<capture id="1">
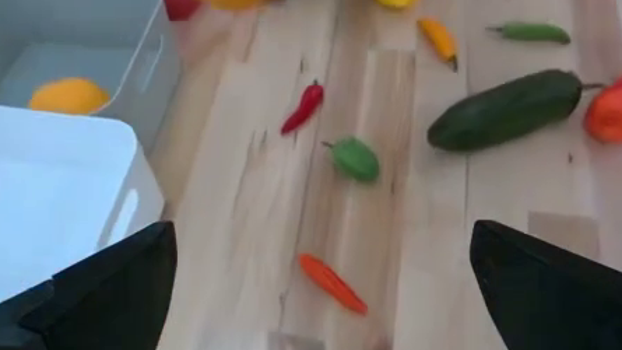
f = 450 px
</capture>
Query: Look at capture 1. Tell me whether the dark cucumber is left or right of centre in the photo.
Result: right
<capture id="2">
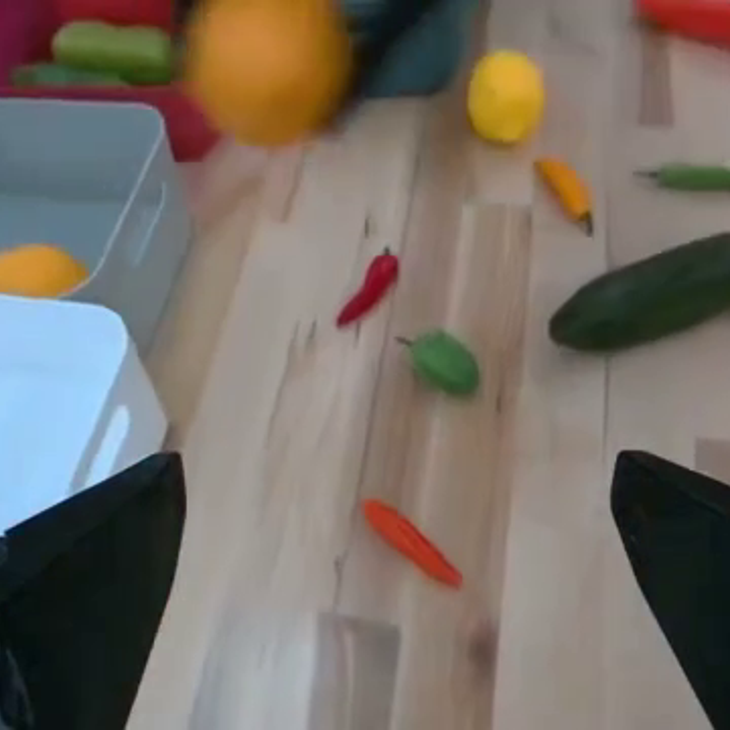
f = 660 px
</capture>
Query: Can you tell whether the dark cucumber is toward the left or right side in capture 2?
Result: right
